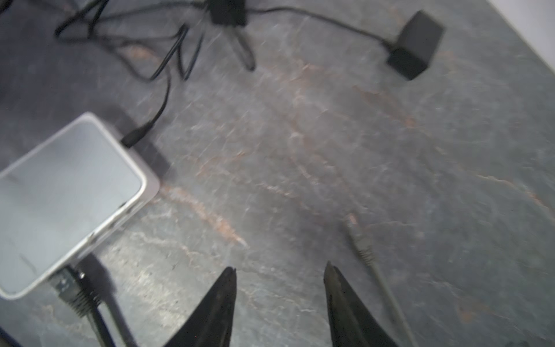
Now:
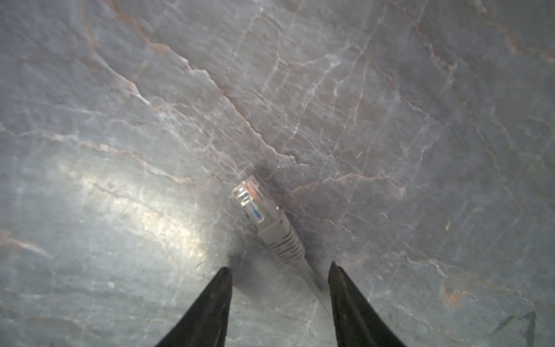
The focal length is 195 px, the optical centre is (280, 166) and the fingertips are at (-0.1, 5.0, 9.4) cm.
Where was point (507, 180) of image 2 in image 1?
[477, 235]
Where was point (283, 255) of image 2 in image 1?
[366, 258]
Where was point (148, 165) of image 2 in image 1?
[303, 204]
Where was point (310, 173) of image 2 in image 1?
[375, 218]
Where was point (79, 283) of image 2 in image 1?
[256, 266]
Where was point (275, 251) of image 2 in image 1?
[362, 256]
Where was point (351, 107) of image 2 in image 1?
[393, 188]
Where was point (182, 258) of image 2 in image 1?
[310, 259]
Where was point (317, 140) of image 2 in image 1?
[378, 202]
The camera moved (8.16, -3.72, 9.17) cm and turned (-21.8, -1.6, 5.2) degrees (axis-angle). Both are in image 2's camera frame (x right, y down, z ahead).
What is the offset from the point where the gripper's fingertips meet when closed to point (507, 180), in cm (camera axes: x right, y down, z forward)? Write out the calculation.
In image 1: (477, 235)
Lens distortion: small, but non-square pixels can throw off triangulation
Estimated depth ≈ 10.9 cm
Right of the camera = (x - centre x) * depth / focal length = (507 - 280) * 10.9 / 195 = 12.7 cm
Down from the camera = (y - centre y) * depth / focal length = (180 - 166) * 10.9 / 195 = 0.8 cm
From the fingertips = (right, down, depth) - fingertips = (12.7, 0.8, 10.9) - (-0.1, 5.0, 9.4) = (12.8, -4.2, 1.5) cm
Would closing now pinch that exact spot? no
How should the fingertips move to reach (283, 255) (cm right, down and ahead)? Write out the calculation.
In image 1: (366, 258)
Lens distortion: small
Corrected for the turn = (366, 258) rotated by (21.8, 1.6, -5.2) degrees = (369, 171)
Disparity in x = 369 - 283 = 86 px
Pixels from centre = 369 - 280 = 89 px
Depth = (focal length * move right - pixels from centre * move ahead) / disparity = (195 * 8.16 - 89 * 9.17) / 86 = (1591.2 - 816.13) / 86 = 775.07 / 86 = 9.0 cm
Right of the camera ≈ 0.1 cm
Down from the camera ≈ 3.8 cm
From the fingertips = (right, down, depth) - fingertips = (0.1, 3.8, 9.0) - (-0.1, 5.0, 9.4) = (0.2, -1.2, -0.4) cm
Would closing now pinch that exact spot? maybe
